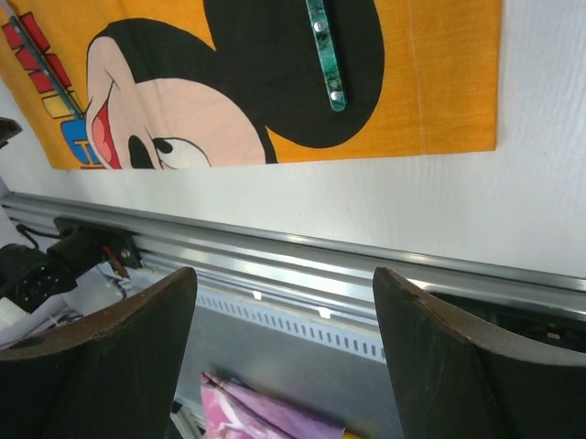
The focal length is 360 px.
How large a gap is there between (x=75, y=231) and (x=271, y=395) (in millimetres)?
410

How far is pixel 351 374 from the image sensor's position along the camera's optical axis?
44.0cm

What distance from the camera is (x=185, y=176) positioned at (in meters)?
0.39

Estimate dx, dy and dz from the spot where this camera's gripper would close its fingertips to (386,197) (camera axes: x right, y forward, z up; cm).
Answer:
(7.9, 13.9, 4.1)

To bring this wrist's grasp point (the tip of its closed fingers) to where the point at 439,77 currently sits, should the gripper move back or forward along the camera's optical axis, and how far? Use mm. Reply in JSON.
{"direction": "forward", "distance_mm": 72}

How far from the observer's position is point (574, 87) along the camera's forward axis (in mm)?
194

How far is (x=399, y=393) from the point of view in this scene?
4.51 inches

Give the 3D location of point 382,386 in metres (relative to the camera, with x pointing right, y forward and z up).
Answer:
(0.106, 0.421, -0.194)

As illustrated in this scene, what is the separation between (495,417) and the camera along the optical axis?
0.06 meters

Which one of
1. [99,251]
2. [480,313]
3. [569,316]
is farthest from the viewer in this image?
[99,251]

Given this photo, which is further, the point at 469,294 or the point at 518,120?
the point at 469,294

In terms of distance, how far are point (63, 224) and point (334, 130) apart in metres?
0.53

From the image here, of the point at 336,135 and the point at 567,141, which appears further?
the point at 336,135

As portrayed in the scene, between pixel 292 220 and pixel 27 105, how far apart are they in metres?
0.40

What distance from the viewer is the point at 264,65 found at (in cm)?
27.4

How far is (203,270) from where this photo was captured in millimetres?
474

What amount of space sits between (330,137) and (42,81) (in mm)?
374

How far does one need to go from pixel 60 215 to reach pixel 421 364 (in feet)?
2.19

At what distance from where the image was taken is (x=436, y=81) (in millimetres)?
224

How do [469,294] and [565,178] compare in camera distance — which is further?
[469,294]

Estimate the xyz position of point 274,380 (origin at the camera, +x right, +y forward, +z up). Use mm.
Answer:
(-28, 543, -241)

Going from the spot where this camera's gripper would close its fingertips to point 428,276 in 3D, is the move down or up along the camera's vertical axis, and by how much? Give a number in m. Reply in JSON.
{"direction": "down", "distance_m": 0.026}

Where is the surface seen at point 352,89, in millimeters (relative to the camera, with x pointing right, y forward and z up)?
(42, 252, 94)

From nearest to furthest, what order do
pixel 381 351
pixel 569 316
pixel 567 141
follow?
pixel 567 141 < pixel 569 316 < pixel 381 351

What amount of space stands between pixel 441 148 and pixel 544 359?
209mm

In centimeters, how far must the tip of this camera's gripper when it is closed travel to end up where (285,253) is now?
23.7

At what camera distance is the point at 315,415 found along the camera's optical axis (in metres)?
0.54
